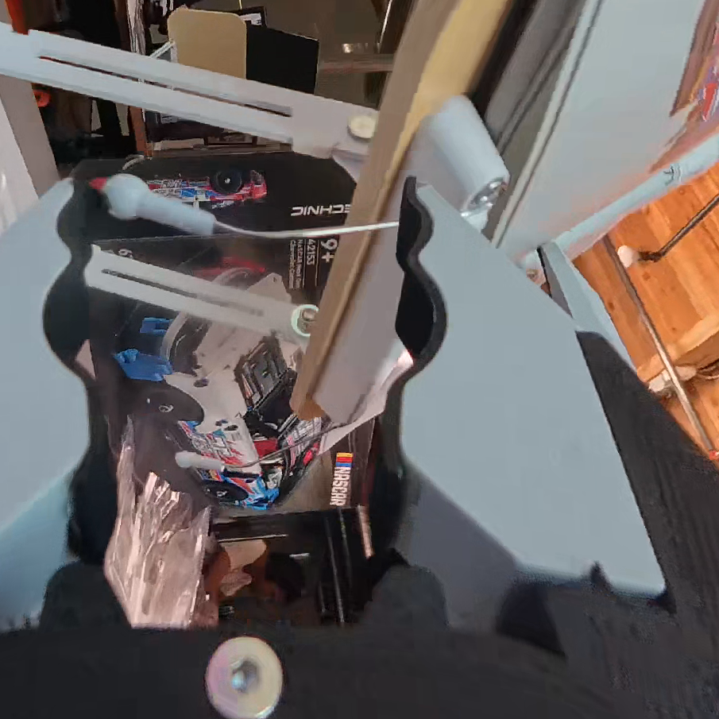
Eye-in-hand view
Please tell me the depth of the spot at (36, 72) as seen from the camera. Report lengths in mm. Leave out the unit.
176
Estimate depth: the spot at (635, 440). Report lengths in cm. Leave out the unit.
8.5
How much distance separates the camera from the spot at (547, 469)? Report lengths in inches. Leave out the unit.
3.1
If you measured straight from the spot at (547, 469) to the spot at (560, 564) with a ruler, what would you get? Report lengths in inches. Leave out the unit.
0.4
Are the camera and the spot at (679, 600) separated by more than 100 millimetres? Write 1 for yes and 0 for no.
0
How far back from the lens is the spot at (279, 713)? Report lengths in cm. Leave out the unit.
5.4
